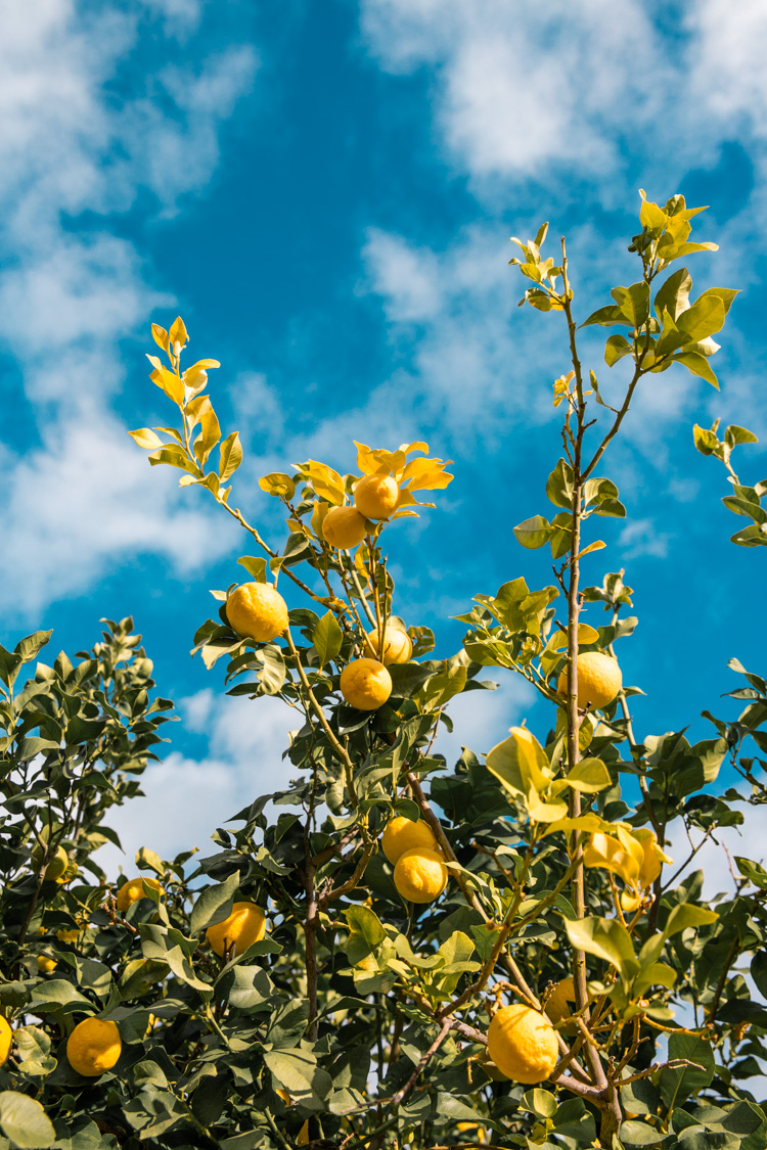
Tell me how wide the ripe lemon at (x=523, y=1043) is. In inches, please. 2.5 inches
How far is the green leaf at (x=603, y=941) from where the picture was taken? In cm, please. 79.9 centimeters
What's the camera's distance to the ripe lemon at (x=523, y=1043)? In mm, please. 948 millimeters
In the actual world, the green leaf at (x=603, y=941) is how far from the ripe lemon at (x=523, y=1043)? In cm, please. 21.4 centimeters
